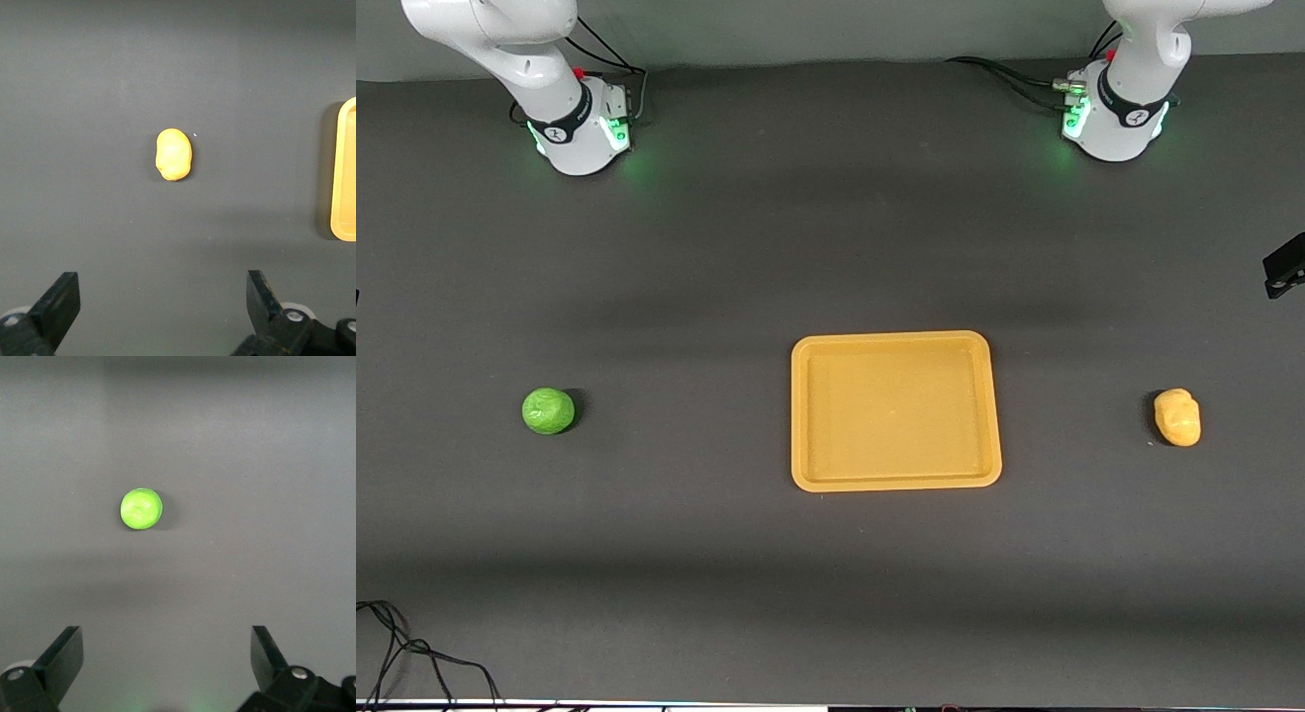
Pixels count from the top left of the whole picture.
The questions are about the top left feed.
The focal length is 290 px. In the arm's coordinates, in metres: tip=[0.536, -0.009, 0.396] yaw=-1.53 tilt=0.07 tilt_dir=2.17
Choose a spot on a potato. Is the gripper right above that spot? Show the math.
Potato: at (174, 154)
Spot straight below the gripper: (189, 187)
Error right in the image ≈ -0.023 m
Error up in the image ≈ 0.064 m
Image right, in the arm's axes = (cos(yaw), sin(yaw)) = (cos(-1.53), sin(-1.53)) = (0.041, -0.999)
Image up, in the arm's axes = (-sin(yaw), cos(yaw)) = (0.999, 0.041)
Move = error right * image right + error up * image up = -0.023 * (0.041, -0.999) + 0.064 * (0.999, 0.041) = (0.063, 0.026) m
Goal = tip + move = (0.536, -0.009) + (0.063, 0.026) = (0.599, 0.017) m
Distance to move = sqrt(0.063^2 + 0.026^2) = 0.068 m
Lined up (within 0.02 m)? 0.068 >= 0.02, so no
